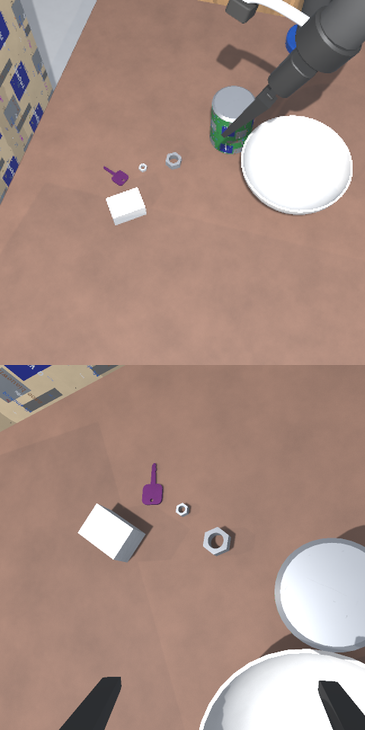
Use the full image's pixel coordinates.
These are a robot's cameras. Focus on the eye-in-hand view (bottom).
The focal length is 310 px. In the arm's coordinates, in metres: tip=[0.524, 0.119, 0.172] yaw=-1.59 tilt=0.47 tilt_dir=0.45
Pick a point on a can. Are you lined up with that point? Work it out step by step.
Can: pixel (334, 595)
Where the gripper would land: (258, 636)
Offset right in the image: about 0.061 m
Offset up in the image: about 0.041 m
Image right, in the arm's axes = (cos(yaw), sin(yaw)) = (cos(-1.59), sin(-1.59)) = (-0.019, -1.000)
Image up, in the arm's axes = (-sin(yaw), cos(yaw)) = (1.000, -0.019)
Move = offset right * image right + offset up * image up = 0.061 * (-0.019, -1.000) + 0.041 * (1.000, -0.019) = (0.040, -0.062) m
Target = tip + move = (0.524, 0.119) + (0.040, -0.062) = (0.564, 0.057) m
Distance to move = sqrt(0.040^2 + (-0.062)^2) = 0.074 m
Lined up (within 0.02 m)? 0.074 >= 0.02, so no
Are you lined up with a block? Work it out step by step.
Block: pixel (111, 534)
Where the gripper would land: (258, 636)
Offset right in the image: about -0.154 m
Offset up in the image: about 0.105 m
Image right, in the arm's axes = (cos(yaw), sin(yaw)) = (cos(-1.59), sin(-1.59)) = (-0.019, -1.000)
Image up, in the arm's axes = (-sin(yaw), cos(yaw)) = (1.000, -0.019)
Move = offset right * image right + offset up * image up = -0.154 * (-0.019, -1.000) + 0.105 * (1.000, -0.019) = (0.108, 0.152) m
Target = tip + move = (0.524, 0.119) + (0.108, 0.152) = (0.632, 0.271) m
Distance to move = sqrt(0.108^2 + 0.152^2) = 0.186 m
Lined up (within 0.02 m)? 0.186 >= 0.02, so no
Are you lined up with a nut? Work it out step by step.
Nut: pixel (212, 535)
Where the gripper would land: (258, 636)
Offset right in the image: about -0.047 m
Offset up in the image: about 0.103 m
Image right, in the arm's axes = (cos(yaw), sin(yaw)) = (cos(-1.59), sin(-1.59)) = (-0.019, -1.000)
Image up, in the arm's axes = (-sin(yaw), cos(yaw)) = (1.000, -0.019)
Move = offset right * image right + offset up * image up = -0.047 * (-0.019, -1.000) + 0.103 * (1.000, -0.019) = (0.104, 0.045) m
Target = tip + move = (0.524, 0.119) + (0.104, 0.045) = (0.628, 0.164) m
Distance to move = sqrt(0.104^2 + 0.045^2) = 0.113 m
Lined up (within 0.02 m)? 0.113 >= 0.02, so no
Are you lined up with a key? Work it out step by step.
Key: pixel (152, 490)
Where the gripper would land: (258, 636)
Offset right in the image: about -0.119 m
Offset up in the image: about 0.161 m
Image right, in the arm's axes = (cos(yaw), sin(yaw)) = (cos(-1.59), sin(-1.59)) = (-0.019, -1.000)
Image up, in the arm's axes = (-sin(yaw), cos(yaw)) = (1.000, -0.019)
Move = offset right * image right + offset up * image up = -0.119 * (-0.019, -1.000) + 0.161 * (1.000, -0.019) = (0.163, 0.116) m
Target = tip + move = (0.524, 0.119) + (0.163, 0.116) = (0.687, 0.235) m
Distance to move = sqrt(0.163^2 + 0.116^2) = 0.200 m
Lined up (within 0.02 m)? 0.200 >= 0.02, so no
